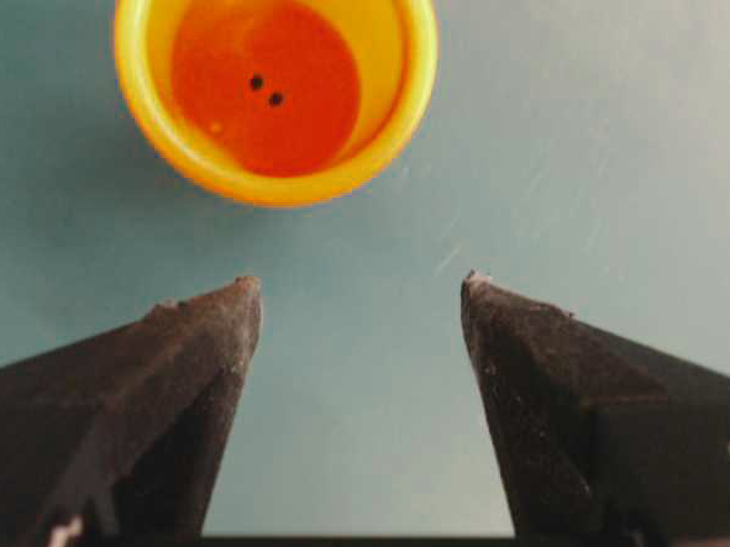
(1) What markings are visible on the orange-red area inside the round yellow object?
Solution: There are two small black dots close together.
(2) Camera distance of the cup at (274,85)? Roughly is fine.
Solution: About 219 millimeters from the camera.
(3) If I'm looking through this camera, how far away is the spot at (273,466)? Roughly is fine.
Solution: It's about 230 millimeters away.
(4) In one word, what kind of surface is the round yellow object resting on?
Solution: Table
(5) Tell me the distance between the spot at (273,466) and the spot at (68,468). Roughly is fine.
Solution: I'd say 146 millimeters.
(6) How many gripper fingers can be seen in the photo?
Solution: Two gripper fingers
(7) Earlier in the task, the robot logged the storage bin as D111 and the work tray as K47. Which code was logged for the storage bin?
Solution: The storage bin was logged as D111.
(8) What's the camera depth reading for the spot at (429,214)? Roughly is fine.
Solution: 234 millimeters from the camera.
